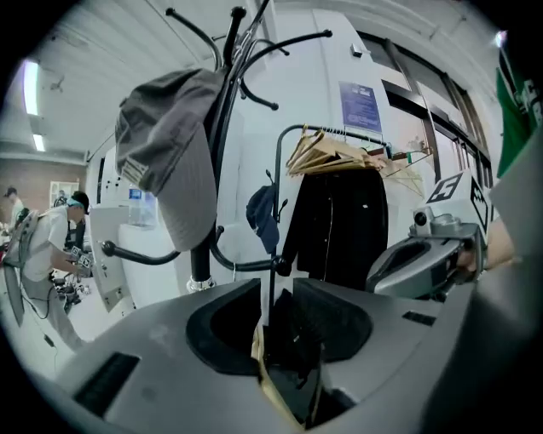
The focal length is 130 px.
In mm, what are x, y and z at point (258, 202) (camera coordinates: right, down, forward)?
(-52, -57, 514)

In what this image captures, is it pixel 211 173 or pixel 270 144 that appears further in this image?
pixel 270 144

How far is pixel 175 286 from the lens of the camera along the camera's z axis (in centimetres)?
32.1

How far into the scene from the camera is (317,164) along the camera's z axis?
1.811 ft

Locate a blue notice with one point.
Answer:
[360,105]

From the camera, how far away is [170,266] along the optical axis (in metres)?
0.317

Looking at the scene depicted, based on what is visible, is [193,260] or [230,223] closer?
[193,260]

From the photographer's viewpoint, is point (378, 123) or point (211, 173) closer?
point (211, 173)

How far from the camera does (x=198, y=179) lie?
124 millimetres

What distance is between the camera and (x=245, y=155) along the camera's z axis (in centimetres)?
79.3

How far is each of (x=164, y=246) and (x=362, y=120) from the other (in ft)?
4.322

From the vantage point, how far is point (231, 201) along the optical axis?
0.704 meters

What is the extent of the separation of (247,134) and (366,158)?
0.748 meters

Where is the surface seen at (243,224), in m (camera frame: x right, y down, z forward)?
(-0.177, 0.046, 0.797)

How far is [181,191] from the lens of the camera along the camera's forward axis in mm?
120

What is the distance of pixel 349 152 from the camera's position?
413 millimetres

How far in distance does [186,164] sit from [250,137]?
0.837 metres

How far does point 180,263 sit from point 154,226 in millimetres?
272
